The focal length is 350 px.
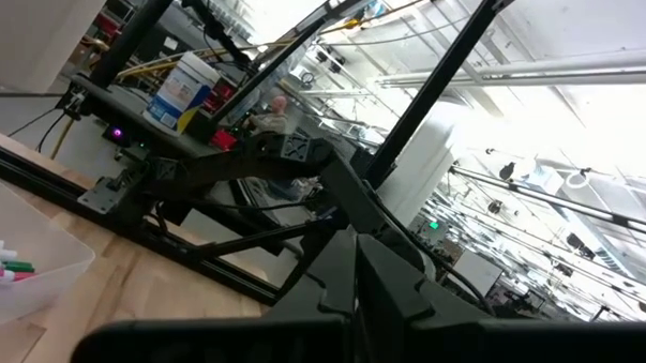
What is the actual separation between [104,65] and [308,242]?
70.4cm

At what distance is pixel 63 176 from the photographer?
65.0 cm

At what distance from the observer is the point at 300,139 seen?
486 mm

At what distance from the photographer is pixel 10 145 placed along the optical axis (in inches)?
25.00

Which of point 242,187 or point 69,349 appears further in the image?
point 242,187

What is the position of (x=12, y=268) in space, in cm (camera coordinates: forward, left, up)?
(38.4, 34.5, -9.6)

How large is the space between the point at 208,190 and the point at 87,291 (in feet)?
1.88

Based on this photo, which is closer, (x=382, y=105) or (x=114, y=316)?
(x=114, y=316)

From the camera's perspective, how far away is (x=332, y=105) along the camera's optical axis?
510.8 centimetres

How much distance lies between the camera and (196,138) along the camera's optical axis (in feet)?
3.41

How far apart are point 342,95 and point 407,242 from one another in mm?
4857

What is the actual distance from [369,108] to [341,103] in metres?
0.41

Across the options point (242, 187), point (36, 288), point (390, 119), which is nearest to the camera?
point (36, 288)

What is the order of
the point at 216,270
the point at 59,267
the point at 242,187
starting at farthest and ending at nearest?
the point at 242,187 → the point at 216,270 → the point at 59,267

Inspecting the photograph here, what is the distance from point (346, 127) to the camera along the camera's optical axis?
16.521ft

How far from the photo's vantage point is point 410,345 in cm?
5.9

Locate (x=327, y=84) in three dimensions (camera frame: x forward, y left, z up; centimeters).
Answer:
(512.4, -6.1, 143.0)

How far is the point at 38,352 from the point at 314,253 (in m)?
0.49

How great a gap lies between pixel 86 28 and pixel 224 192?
698 mm

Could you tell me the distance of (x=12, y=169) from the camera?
21.91 inches

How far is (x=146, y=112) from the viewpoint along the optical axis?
92.0 centimetres

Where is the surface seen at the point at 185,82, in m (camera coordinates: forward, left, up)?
(0.896, 0.353, 0.253)

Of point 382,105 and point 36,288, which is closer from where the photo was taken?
point 36,288
